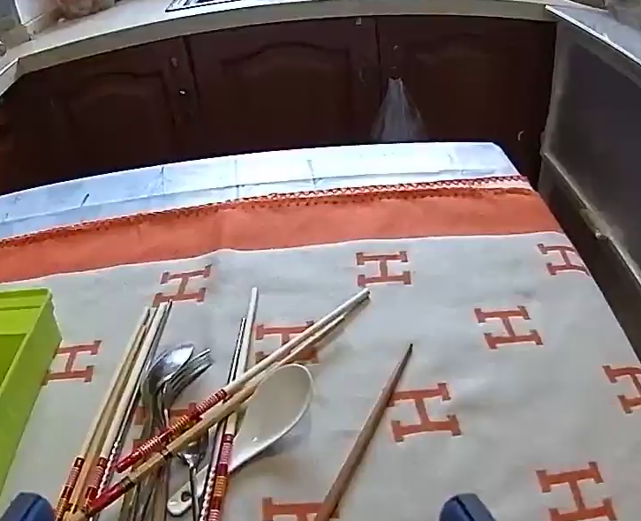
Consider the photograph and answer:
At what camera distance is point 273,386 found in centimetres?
34.3

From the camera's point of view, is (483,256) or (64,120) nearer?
(483,256)

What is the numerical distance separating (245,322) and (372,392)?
0.117m

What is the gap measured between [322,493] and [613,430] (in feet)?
0.681

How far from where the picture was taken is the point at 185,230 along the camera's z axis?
1.721 ft

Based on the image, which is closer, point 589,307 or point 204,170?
point 589,307

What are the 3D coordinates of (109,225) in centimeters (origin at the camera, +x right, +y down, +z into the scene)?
(-22.2, -4.2, 54.5)

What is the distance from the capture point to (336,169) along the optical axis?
61.4cm

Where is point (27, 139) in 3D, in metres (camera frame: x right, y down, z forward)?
(-0.584, -0.269, 0.975)

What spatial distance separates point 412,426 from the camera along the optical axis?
0.338 meters

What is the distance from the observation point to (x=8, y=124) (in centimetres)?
90.3

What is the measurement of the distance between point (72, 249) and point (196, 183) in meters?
0.164

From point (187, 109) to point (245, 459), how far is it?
876 mm

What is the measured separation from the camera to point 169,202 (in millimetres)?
580

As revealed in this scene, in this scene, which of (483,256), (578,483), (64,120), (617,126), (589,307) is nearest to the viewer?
(578,483)

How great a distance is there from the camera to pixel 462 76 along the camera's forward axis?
104.5 centimetres

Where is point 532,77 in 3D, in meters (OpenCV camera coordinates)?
(0.452, -0.397, 1.039)

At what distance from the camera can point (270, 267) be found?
47.3cm

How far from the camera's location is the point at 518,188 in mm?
561

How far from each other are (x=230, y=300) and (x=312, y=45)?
0.717m

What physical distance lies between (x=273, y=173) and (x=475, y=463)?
0.404 meters

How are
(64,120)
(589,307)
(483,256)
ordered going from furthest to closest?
(64,120) → (483,256) → (589,307)

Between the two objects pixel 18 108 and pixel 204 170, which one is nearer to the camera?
pixel 204 170
